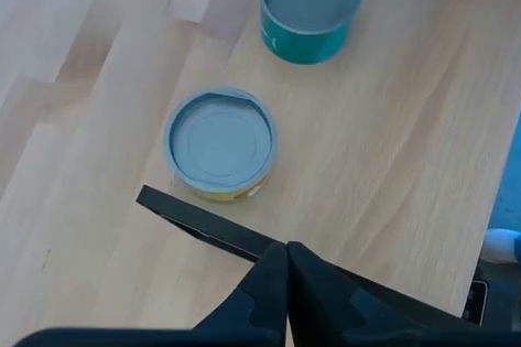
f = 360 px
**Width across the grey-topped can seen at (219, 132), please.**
0.065 meters

